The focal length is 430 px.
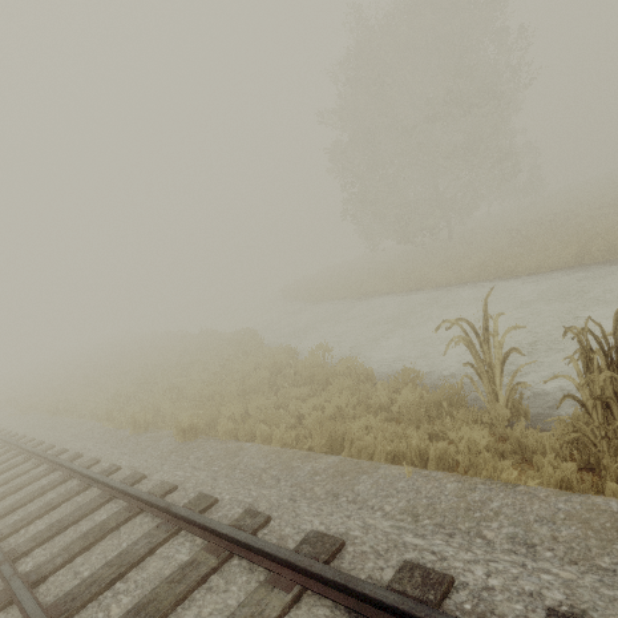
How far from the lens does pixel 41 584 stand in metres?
4.30

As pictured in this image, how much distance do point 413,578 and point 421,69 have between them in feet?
97.0

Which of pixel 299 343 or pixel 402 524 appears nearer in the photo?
pixel 402 524

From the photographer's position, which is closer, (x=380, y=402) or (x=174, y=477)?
(x=174, y=477)

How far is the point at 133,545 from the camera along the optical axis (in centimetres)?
441

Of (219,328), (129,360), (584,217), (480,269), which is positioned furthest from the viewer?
(219,328)

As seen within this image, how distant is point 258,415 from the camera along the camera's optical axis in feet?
28.0

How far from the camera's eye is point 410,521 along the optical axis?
3840mm

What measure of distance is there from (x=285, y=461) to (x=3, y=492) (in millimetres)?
5840

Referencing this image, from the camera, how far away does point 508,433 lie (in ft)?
17.0

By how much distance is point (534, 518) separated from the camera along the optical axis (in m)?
3.45

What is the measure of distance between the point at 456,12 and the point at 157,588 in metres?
28.3

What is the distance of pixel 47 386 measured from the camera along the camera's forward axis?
23567mm

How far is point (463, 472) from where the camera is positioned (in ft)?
15.6

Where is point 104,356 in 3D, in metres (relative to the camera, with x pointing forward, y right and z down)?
(29.95, -14.88, 3.59)

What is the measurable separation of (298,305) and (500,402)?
22292 mm

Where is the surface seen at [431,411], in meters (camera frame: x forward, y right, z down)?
(6.40, 1.84, 1.58)

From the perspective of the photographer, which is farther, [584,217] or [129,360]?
[129,360]

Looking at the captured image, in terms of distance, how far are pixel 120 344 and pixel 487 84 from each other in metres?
32.1

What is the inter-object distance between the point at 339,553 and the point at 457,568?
0.98m

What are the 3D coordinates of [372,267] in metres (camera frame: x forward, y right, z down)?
(29.57, 4.26, -2.62)

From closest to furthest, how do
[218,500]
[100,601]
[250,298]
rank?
[100,601] → [218,500] → [250,298]
